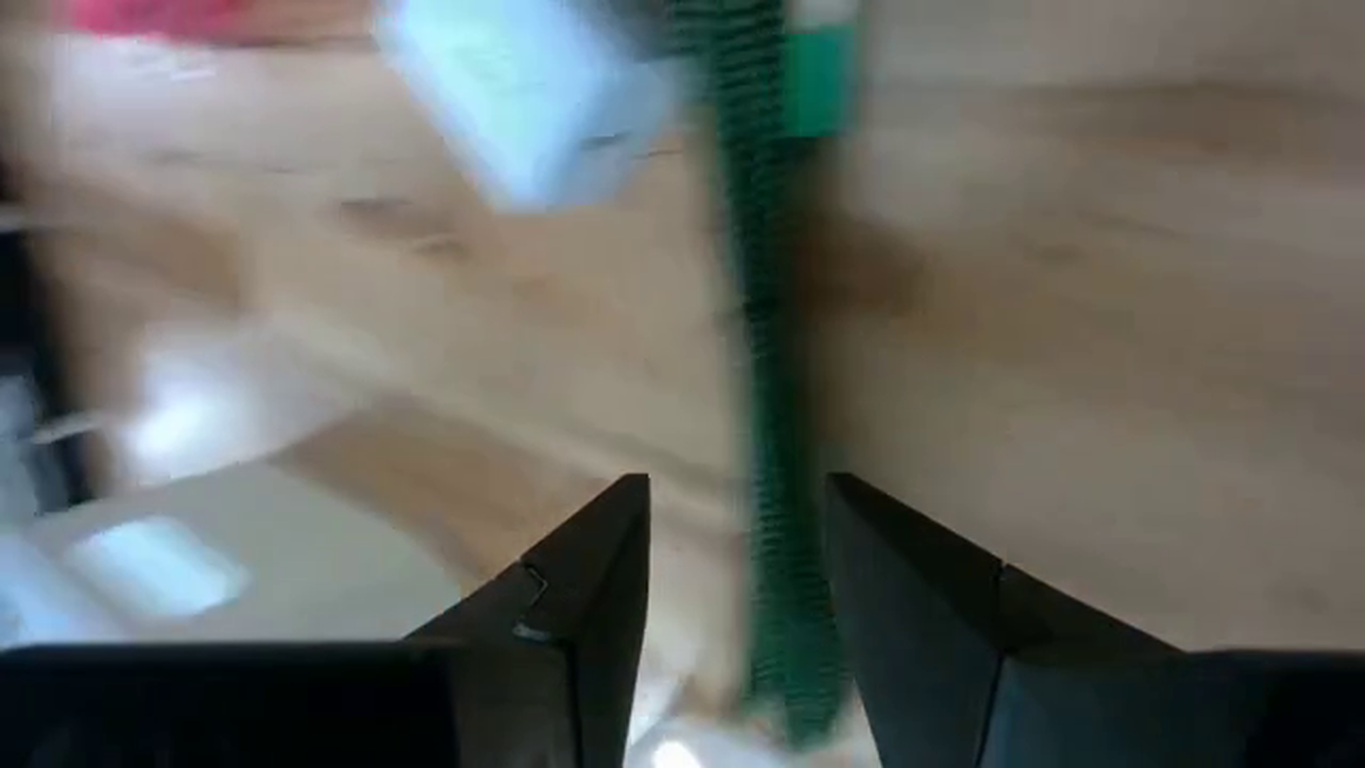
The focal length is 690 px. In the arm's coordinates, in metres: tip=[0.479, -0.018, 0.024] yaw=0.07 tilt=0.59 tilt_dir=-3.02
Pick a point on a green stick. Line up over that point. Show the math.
Green stick: at (760, 406)
Spot straight below the gripper: (835, 433)
Offset right in the picture ~ -0.014 m
Offset up in the picture ~ 0.005 m
Picture right, in the arm's axes = (cos(yaw), sin(yaw)) = (cos(0.07), sin(0.07)) = (0.998, 0.070)
Picture up, in the arm's axes = (-sin(yaw), cos(yaw)) = (-0.070, 0.998)
Move = offset right * picture right + offset up * picture up = -0.014 * (0.998, 0.070) + 0.005 * (-0.070, 0.998) = (-0.014, 0.004) m
New position = tip + move = (0.479, -0.018) + (-0.014, 0.004) = (0.465, -0.014) m
Length of the move = sqrt((-0.014)**2 + 0.004**2) = 0.015 m
Lined up before moving (within 0.02 m)? 0.015 < 0.02, so yes
